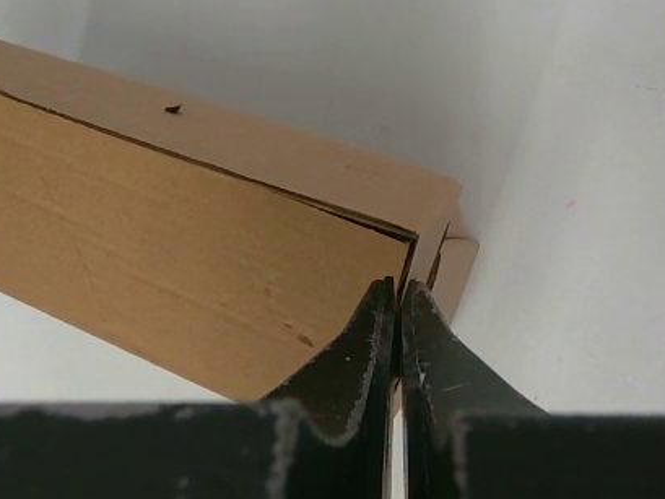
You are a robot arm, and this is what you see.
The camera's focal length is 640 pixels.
I'd like the distance from the camera to point column 113, row 109.
A. 8.7 inches
B. 13.1 inches
A

Let me know the depth of point column 545, row 96.
A. 12.8 inches
B. 6.6 inches
A

how far point column 529, row 335 from point column 199, row 169
A. 2.4 inches
B. 4.6 inches
C. 1.3 inches
D. 8.6 inches
D

Point column 73, row 381 — depth?
A. 31.1 inches
B. 57.2 inches
C. 105.2 inches
D. 16.9 inches
D

What's the range from the camera to point column 529, row 335?
A. 13.3 inches
B. 27.2 inches
A

How far from point column 73, row 381 is point column 25, row 166?
A. 2.8 inches
B. 5.2 inches
C. 9.8 inches
D. 18.2 inches
C

How much distance separates the camera from point column 25, row 166?
A. 8.5 inches
B. 14.7 inches
A

how far between point column 52, row 282 and point column 113, row 109
A. 3.7 inches
B. 5.6 inches
C. 2.4 inches
C

